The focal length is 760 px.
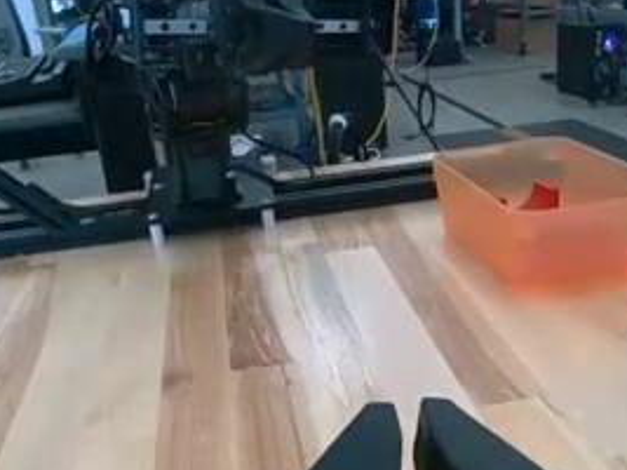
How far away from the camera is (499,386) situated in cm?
43.2

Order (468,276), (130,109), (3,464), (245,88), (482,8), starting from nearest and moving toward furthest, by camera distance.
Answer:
(3,464), (468,276), (245,88), (130,109), (482,8)

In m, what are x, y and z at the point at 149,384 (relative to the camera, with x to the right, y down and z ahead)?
(-0.103, 0.094, 0.476)

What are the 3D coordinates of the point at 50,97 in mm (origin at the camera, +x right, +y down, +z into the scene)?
(-393, -203, 1176)

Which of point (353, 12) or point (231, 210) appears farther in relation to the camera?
point (231, 210)

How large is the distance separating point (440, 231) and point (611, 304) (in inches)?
7.78

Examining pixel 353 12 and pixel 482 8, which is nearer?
pixel 353 12

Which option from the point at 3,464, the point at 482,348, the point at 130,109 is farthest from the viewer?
the point at 130,109

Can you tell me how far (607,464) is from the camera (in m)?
0.358

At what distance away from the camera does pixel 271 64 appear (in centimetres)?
54.3

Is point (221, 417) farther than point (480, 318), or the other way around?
point (480, 318)

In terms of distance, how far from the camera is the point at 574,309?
0.517 m

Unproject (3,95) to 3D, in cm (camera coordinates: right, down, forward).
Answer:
(-46.5, -20.7, 117.9)

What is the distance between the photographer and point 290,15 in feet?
1.732

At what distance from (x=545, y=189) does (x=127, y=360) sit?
392 mm

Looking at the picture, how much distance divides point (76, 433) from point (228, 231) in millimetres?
336

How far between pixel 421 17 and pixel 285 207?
4.956 metres

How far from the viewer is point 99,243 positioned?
2.425 feet

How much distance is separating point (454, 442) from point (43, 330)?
1.742ft

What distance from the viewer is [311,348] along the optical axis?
49.9cm

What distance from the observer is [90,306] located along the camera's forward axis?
60.5cm

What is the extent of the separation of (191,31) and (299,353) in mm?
246

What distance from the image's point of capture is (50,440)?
1.397 feet
